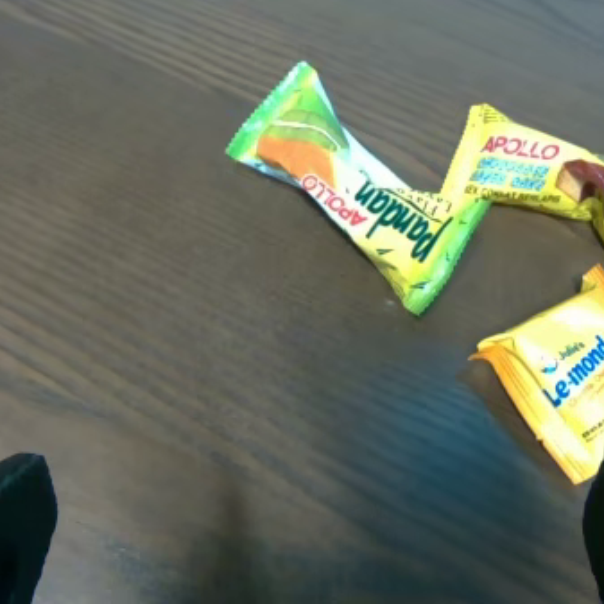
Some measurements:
(1) Were the photo printed and hung upside down on a wall, which of the green packet at pixel [409, 226] or the yellow packet at pixel [585, 364] would be seen nearer the floor?
Solution: The green packet.
(2) To retreat from the green packet at pixel [409, 226], should a gripper at the image's centre head left or right in the picture?
Solution: Left.
(3) After swapping the positions of the green packet at pixel [409, 226] and the yellow packet at pixel [585, 364] in an editor, which side of the yellow packet at pixel [585, 364] is the green packet at pixel [409, 226] on, left or right?
Solution: Right.
(4) Suppose the image is mirrored top-to-bottom; is the green packet at pixel [409, 226] then positioned higher in it than the yellow packet at pixel [585, 364]?
Solution: No.
(5) Stitching this image onto the left end of a panorama, would the yellow packet at pixel [585, 364] sit nearer the stitch line than the far edge?
Solution: Yes.
